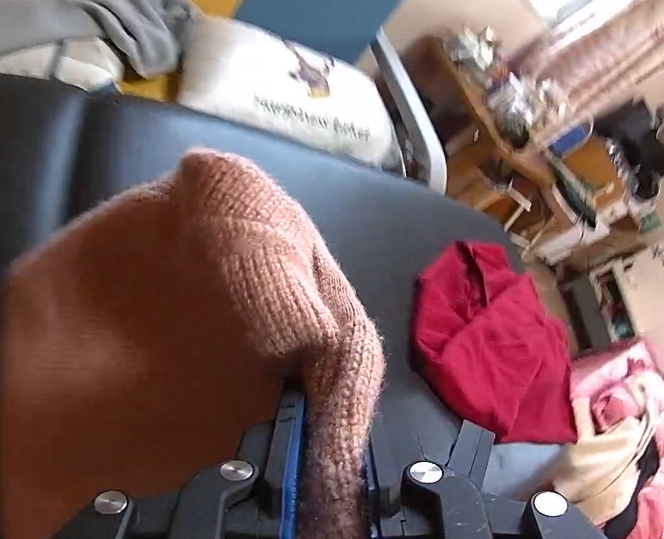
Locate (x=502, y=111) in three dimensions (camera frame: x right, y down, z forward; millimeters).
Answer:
(572, -531, 1215)

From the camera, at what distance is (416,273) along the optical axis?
23.47 inches

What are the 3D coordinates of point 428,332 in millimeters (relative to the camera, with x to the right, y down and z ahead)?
(129, 84, 534)

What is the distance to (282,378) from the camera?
0.365 ft

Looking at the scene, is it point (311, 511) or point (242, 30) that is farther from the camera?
point (242, 30)

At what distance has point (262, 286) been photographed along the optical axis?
112 millimetres

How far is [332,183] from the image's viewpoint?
563 millimetres

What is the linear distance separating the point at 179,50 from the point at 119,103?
15.15 inches

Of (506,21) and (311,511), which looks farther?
(506,21)

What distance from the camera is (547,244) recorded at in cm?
212.4

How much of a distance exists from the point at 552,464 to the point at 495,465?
0.694 ft

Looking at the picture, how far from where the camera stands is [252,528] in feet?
0.208

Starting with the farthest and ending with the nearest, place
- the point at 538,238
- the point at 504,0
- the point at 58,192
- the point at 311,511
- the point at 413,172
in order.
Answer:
1. the point at 538,238
2. the point at 504,0
3. the point at 413,172
4. the point at 58,192
5. the point at 311,511

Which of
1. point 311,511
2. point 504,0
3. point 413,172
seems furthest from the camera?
point 504,0

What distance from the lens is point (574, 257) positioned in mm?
2520

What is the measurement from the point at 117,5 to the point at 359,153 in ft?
1.898

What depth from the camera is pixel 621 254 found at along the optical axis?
2.434 metres

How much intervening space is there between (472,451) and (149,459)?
22.8 centimetres

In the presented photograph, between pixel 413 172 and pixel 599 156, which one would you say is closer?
pixel 413 172

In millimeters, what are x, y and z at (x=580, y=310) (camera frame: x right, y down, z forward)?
(1681, 270, 2392)

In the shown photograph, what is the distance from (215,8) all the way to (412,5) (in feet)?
2.511

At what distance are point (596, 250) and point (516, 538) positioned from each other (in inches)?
119.59

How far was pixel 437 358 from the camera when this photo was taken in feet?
1.662
